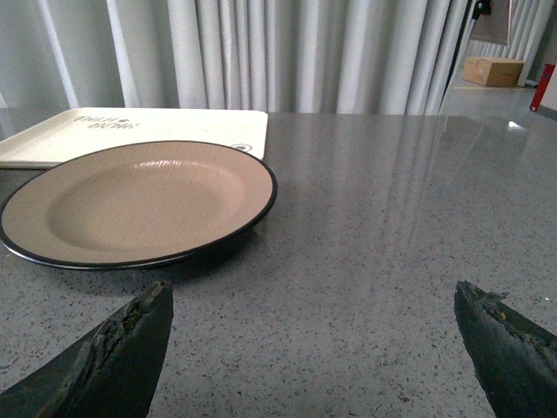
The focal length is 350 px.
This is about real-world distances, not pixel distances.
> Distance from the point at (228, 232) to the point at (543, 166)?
49.1 cm.
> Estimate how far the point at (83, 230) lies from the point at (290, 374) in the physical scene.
20.8 cm.
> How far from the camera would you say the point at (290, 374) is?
20.3 cm.
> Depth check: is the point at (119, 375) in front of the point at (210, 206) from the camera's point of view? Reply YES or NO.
YES.
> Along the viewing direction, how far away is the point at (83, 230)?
29.0 cm.
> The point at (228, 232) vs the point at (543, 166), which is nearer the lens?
The point at (228, 232).
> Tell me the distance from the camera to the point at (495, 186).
43.3 cm.
